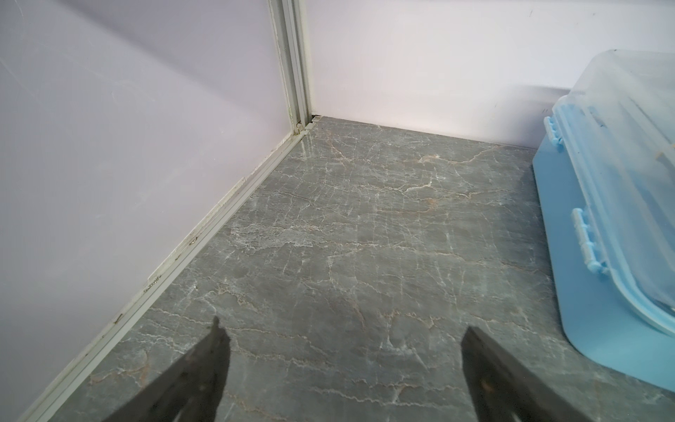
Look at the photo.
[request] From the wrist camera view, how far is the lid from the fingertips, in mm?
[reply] 275
